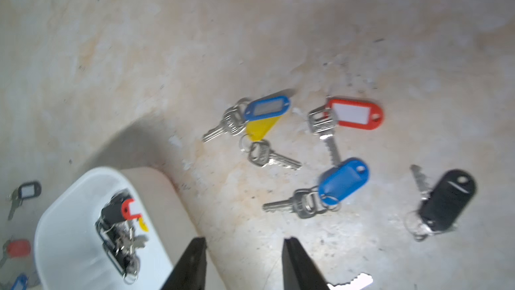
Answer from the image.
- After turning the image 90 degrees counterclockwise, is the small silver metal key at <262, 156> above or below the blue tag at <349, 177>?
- below
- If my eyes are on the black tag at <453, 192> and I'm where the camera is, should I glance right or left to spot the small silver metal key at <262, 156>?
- left
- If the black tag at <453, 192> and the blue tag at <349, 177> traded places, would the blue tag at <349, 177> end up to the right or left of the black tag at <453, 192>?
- right
